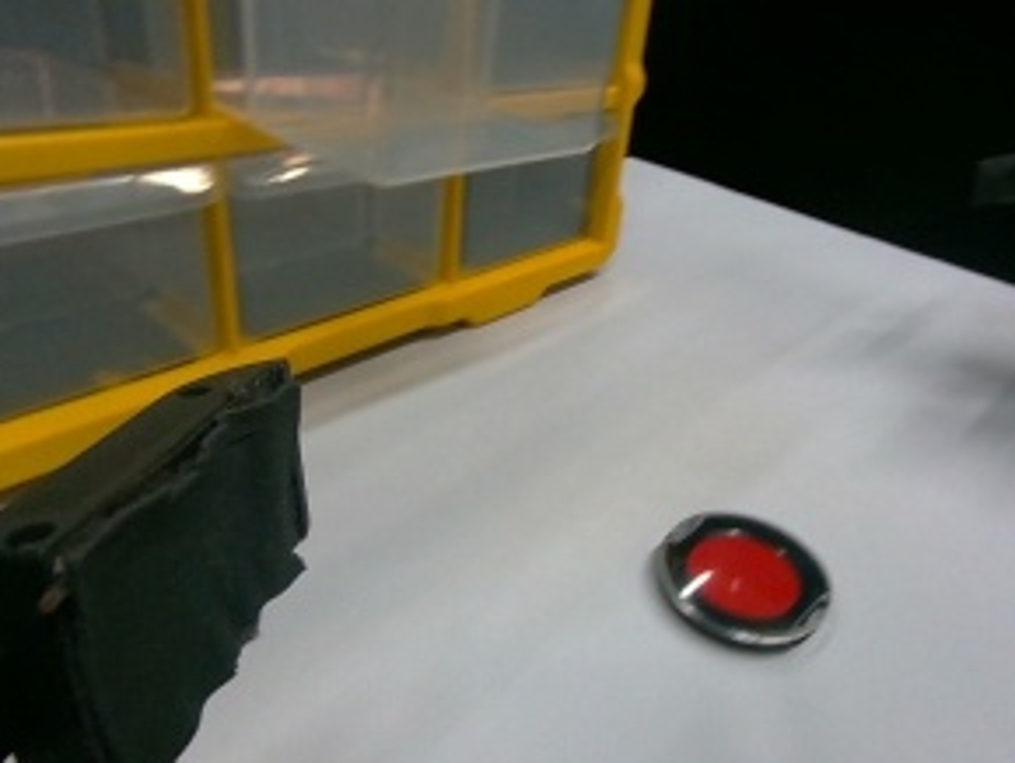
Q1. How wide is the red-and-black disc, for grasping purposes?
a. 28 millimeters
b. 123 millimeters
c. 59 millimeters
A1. c

